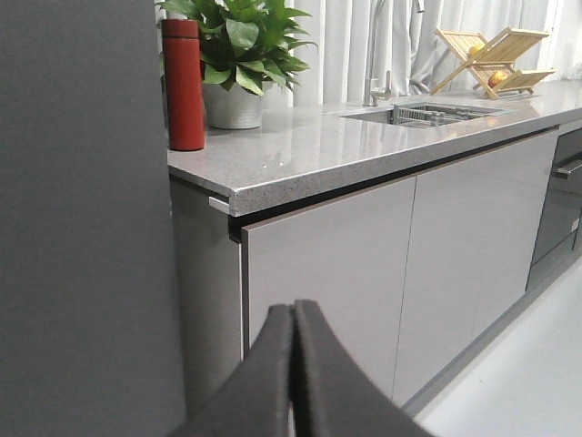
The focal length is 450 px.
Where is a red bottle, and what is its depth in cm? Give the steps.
Pixel: (185, 81)
Edges: (179, 18), (187, 150)
Size in the image = √((187 - 179)² + (150 - 18)²) = 132 px
Real size ≈ 24.4 cm
Distance from the camera = focal length × real size / size in the image = 450 × 24.4 / 132 = 83.2 cm
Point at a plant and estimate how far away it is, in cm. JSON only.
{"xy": [242, 37], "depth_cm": 100.4}
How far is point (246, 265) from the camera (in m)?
0.740
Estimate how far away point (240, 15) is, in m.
1.039
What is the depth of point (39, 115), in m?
0.505
